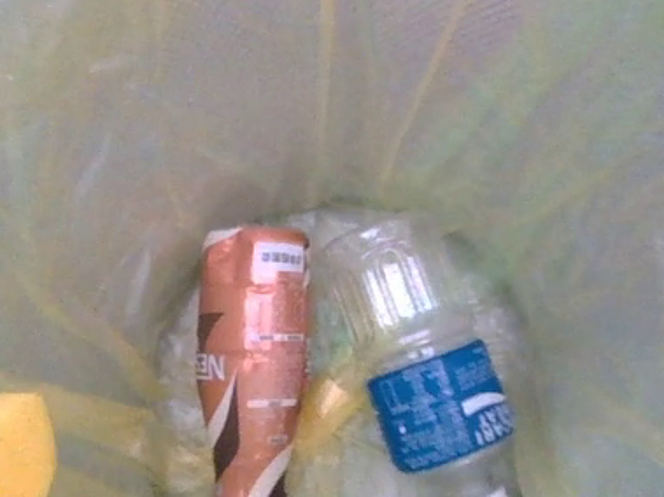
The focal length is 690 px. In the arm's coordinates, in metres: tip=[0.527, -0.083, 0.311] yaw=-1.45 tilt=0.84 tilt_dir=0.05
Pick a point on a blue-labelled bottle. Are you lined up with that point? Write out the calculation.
Blue-labelled bottle: pixel (437, 394)
Going straight down, the gripper lands at: (344, 426)
Error right in the picture ~ 0.042 m
Error up in the picture ~ 0.013 m
Picture right, in the arm's axes = (cos(yaw), sin(yaw)) = (cos(-1.45), sin(-1.45)) = (0.121, -0.993)
Picture up, in the arm's axes = (-sin(yaw), cos(yaw)) = (0.993, 0.121)
Move = error right * picture right + error up * picture up = 0.042 * (0.121, -0.993) + 0.013 * (0.993, 0.121) = (0.018, -0.040) m
Target = tip + move = (0.527, -0.083) + (0.018, -0.040) = (0.545, -0.123) m
Distance to move = sqrt(0.018**2 + (-0.040)**2) = 0.044 m
Lined up (within 0.02 m)? 0.044 >= 0.02, so no
